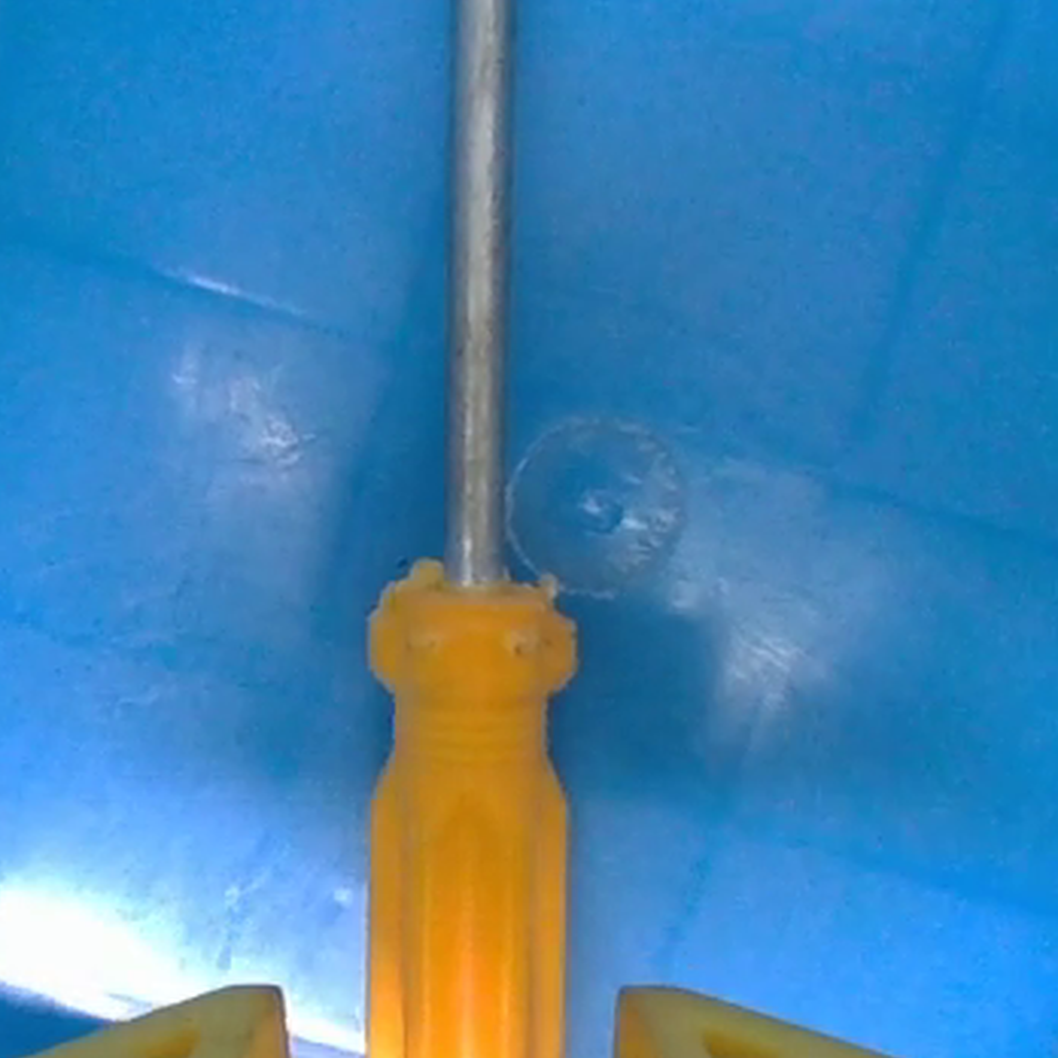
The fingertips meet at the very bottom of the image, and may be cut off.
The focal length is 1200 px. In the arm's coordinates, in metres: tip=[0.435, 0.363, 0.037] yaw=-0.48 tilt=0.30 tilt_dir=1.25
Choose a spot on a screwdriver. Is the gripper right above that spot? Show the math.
Screwdriver: pixel (466, 913)
Spot straight below the gripper: (456, 994)
Offset right in the image ≈ 0.001 m
Offset up in the image ≈ 0.007 m
Image right, in the arm's axes = (cos(yaw), sin(yaw)) = (cos(-0.48), sin(-0.48)) = (0.887, -0.462)
Image up, in the arm's axes = (-sin(yaw), cos(yaw)) = (0.462, 0.887)
Move = offset right × image right + offset up × image up = 0.001 × (0.887, -0.462) + 0.007 × (0.462, 0.887) = (0.004, 0.006) m
New position = tip + move = (0.435, 0.363) + (0.004, 0.006) = (0.439, 0.369) m
Length of the move = √(0.004² + 0.006²) = 0.007 m
Lined up (within 0.02 m)? 0.007 < 0.02, so yes
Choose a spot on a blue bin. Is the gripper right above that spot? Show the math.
Blue bin: pixel (934, 308)
Spot straight below the gripper: (456, 994)
Offset right in the image ≈ 0.043 m
Offset up in the image ≈ 0.058 m
Image right, in the arm's axes = (cos(yaw), sin(yaw)) = (cos(-0.48), sin(-0.48)) = (0.887, -0.462)
Image up, in the arm's axes = (-sin(yaw), cos(yaw)) = (0.462, 0.887)
Move = offset right × image right + offset up × image up = 0.043 × (0.887, -0.462) + 0.058 × (0.462, 0.887) = (0.065, 0.032) m
New position = tip + move = (0.435, 0.363) + (0.065, 0.032) = (0.500, 0.395) m
Length of the move = √(0.065² + 0.032²) = 0.072 m
Lined up (within 0.02 m)? 0.072 ≥ 0.02, so no
